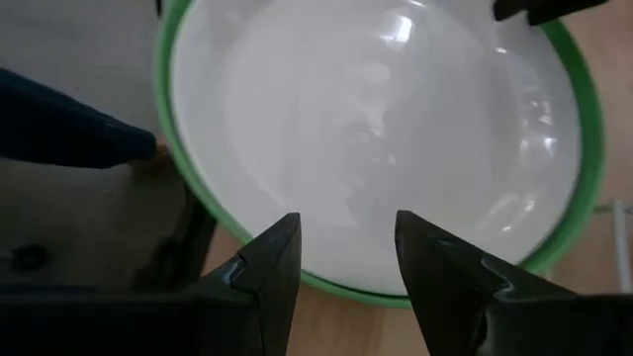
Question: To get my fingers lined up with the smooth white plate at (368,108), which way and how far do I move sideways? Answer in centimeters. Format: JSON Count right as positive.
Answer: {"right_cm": 2.1}

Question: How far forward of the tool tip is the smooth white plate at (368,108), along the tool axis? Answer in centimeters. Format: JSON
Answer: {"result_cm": 10.3}

